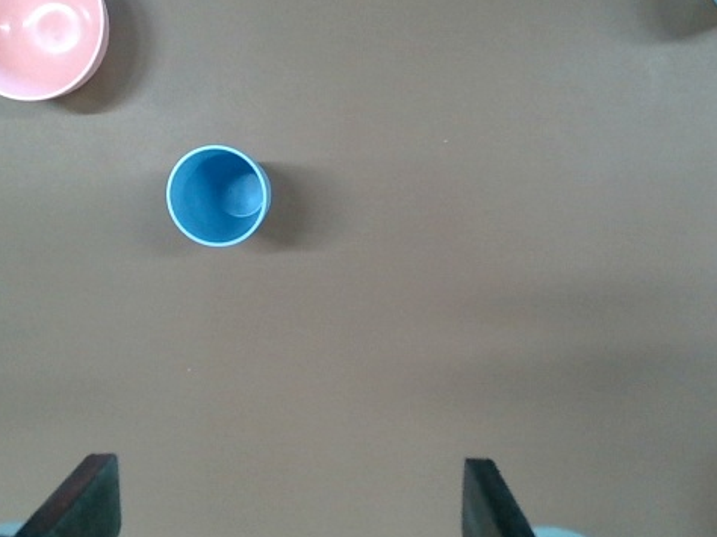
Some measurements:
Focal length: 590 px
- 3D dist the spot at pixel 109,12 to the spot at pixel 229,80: 5 in.
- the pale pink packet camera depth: No pale pink packet in view.
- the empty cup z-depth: 22 in.
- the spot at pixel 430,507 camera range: 24 in.
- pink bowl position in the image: 24,17
